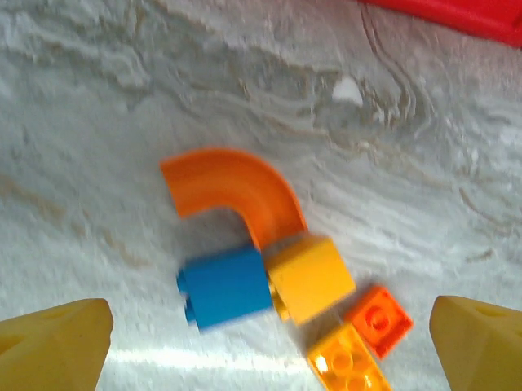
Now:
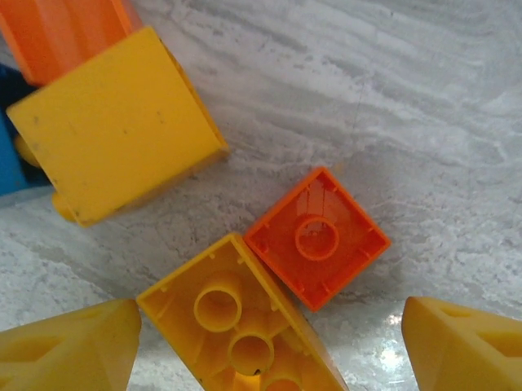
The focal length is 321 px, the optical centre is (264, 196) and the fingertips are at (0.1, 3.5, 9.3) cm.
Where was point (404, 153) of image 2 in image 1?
[413, 274]
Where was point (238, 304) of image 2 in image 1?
[351, 360]
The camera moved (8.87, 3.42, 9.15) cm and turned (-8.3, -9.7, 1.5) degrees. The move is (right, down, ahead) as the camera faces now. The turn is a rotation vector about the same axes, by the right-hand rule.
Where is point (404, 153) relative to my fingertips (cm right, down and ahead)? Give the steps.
Same point in image 1: (413, 274)
Lens distortion: small
With the camera's turn undone = (413, 274) rotated by (8.3, 9.7, -1.5) degrees = (482, 226)
Shift in x = 482 - 404 = 78 px
Pixels from centre = 482 - 264 = 218 px
Depth = (focal length * move right - pixels from centre * move ahead) / shift = (321 * 8.87 - 218 * 9.15) / 78 = (2847.27 - 1994.7) / 78 = 852.57 / 78 = 10.9 cm
Right of the camera = (x - centre x) * depth / focal length = (404 - 264) * 10.9 / 321 = 4.8 cm
Down from the camera = (y - centre y) * depth / focal length = (153 - 196) * 10.9 / 321 = -1.5 cm
Offset = (right, down, depth) - fingertips = (4.8, -1.5, 10.9) - (0.1, 3.5, 9.3) = (4.7, -5.0, 1.6) cm
If I closed now, would that point be between the fingertips? no
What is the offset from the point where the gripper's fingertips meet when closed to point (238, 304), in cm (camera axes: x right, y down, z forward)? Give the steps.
Same point in image 1: (351, 360)
Lens distortion: small
With the camera's turn undone = (351, 360) rotated by (8.3, 9.7, -1.5) degrees = (409, 310)
Shift in x = 409 - 238 = 171 px
Pixels from centre = 409 - 264 = 145 px
Depth = (focal length * move right - pixels from centre * move ahead) / shift = (321 * 8.87 - 145 * 9.15) / 171 = (2847.27 - 1326.75) / 171 = 1520.52 / 171 = 8.9 cm
Right of the camera = (x - centre x) * depth / focal length = (238 - 264) * 8.9 / 321 = -0.7 cm
Down from the camera = (y - centre y) * depth / focal length = (304 - 196) * 8.9 / 321 = 3.0 cm
Offset = (right, down, depth) - fingertips = (-0.7, 3.0, 8.9) - (0.1, 3.5, 9.3) = (-0.8, -0.5, -0.4) cm
If I closed now, would that point be between the fingertips? yes
